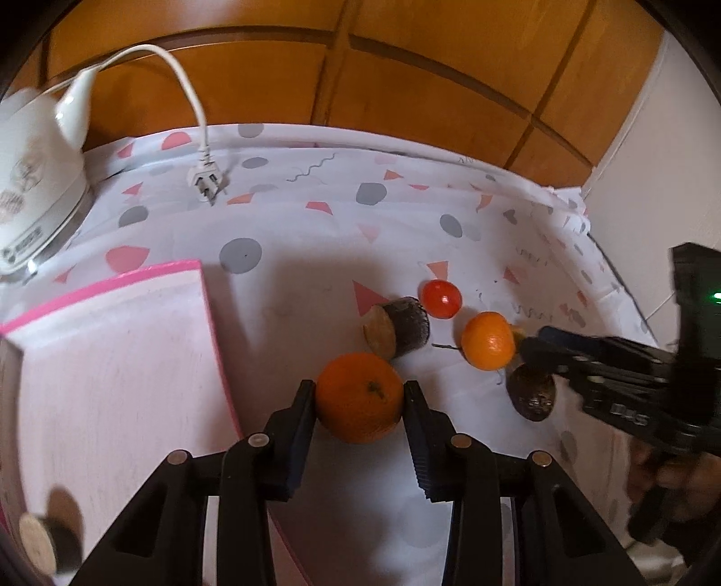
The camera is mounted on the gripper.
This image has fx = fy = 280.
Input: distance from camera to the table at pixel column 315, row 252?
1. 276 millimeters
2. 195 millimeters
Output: 2.
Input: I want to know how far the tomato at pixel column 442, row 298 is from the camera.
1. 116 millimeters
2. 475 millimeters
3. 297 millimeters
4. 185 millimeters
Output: 4.
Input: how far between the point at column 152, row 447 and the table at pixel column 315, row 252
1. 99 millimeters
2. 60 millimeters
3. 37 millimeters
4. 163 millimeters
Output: 4.
